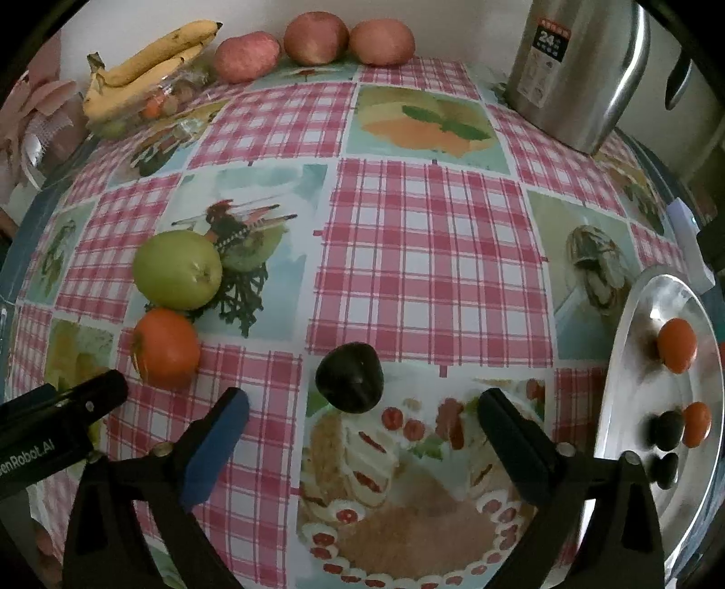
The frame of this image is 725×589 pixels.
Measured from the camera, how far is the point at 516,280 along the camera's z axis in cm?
13.0

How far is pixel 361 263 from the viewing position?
13.4 cm

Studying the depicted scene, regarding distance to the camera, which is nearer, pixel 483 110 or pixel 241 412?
pixel 241 412

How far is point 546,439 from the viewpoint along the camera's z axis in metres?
0.066

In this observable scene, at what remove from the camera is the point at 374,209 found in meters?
0.144

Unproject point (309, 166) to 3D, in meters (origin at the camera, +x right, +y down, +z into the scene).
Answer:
(-0.033, -0.092, 0.157)

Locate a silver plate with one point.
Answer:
(643, 326)

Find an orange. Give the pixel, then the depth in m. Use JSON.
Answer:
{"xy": [166, 349], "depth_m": 0.093}

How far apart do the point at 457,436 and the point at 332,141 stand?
19.1 cm

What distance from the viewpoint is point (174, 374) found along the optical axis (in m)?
0.096

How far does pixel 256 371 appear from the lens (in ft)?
0.385

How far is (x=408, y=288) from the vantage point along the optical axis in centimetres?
12.9

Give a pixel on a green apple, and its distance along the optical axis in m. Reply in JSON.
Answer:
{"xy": [179, 269], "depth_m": 0.102}

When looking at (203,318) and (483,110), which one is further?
(483,110)

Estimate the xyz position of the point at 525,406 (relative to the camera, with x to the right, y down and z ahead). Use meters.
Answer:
(0.078, 0.045, 0.109)

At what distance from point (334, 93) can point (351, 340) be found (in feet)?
0.715

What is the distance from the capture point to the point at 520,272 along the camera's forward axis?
13.2 centimetres

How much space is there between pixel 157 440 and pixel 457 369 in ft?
0.508

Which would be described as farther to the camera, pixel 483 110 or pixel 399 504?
pixel 483 110

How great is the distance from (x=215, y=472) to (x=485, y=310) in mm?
132

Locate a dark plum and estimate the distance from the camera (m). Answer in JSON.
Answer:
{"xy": [349, 383], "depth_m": 0.095}

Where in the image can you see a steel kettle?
[576,68]
